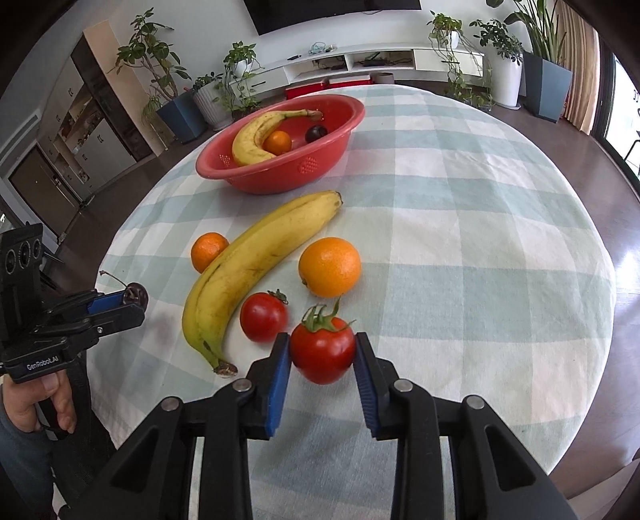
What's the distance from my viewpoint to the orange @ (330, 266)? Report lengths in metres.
It's roughly 0.139 metres from the lens.
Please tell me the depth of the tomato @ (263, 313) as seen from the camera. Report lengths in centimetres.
14.0 centimetres or so.
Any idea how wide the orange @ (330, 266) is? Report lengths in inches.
About 1.5 inches across.
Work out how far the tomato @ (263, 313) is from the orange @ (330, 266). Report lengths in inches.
Around 1.9 inches, point to point.
